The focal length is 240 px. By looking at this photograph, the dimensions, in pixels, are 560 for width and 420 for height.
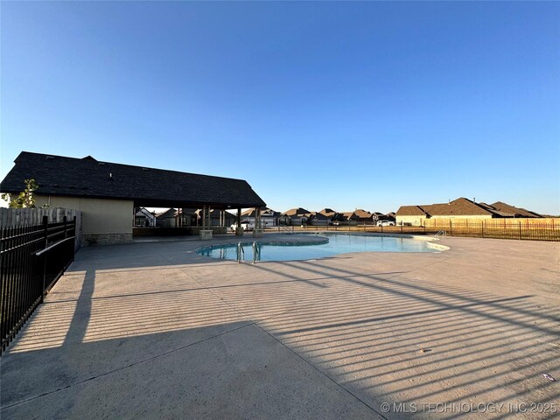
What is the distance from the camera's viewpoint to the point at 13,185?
12453mm

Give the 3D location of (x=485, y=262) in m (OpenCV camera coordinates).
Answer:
(8.25, 2.09, 9.61)

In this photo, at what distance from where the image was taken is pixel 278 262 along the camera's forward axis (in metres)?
9.20

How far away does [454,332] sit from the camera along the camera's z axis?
3592 mm

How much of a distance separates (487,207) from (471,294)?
57148 mm

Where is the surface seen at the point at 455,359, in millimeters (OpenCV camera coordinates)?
(2106, 1791, 2869)

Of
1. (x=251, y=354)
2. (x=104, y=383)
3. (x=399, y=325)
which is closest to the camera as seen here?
(x=104, y=383)

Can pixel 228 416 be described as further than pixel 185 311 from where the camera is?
No

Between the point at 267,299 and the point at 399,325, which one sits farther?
the point at 267,299

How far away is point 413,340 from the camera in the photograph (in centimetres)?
331

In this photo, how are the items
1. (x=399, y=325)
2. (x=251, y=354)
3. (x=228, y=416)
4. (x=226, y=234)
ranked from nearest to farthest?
(x=228, y=416) < (x=251, y=354) < (x=399, y=325) < (x=226, y=234)

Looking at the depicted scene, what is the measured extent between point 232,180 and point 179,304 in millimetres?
21114

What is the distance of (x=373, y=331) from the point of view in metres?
3.60

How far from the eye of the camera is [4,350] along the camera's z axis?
3.00 m

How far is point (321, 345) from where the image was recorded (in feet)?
10.4

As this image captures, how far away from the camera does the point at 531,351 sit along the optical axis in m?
3.06

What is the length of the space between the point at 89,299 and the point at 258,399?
4.59 meters

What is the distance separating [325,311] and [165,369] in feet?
8.92

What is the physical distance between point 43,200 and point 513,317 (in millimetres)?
19343

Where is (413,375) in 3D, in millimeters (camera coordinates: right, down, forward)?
(1421, 1766, 2545)

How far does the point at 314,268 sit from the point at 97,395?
668 centimetres

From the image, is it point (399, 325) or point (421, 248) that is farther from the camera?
point (421, 248)

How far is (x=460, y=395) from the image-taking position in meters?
2.27
